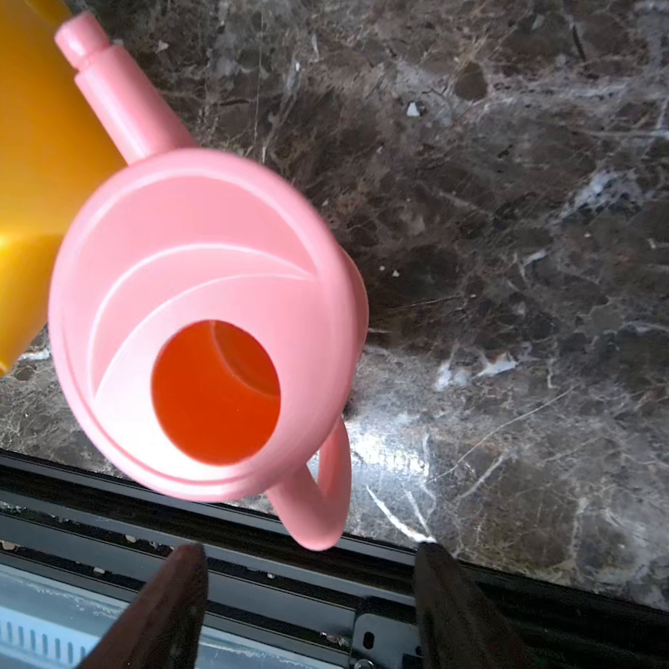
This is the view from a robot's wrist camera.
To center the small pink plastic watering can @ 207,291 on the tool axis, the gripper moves 3 centimetres to the left and 5 centimetres up.
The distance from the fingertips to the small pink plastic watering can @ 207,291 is 7 centimetres.
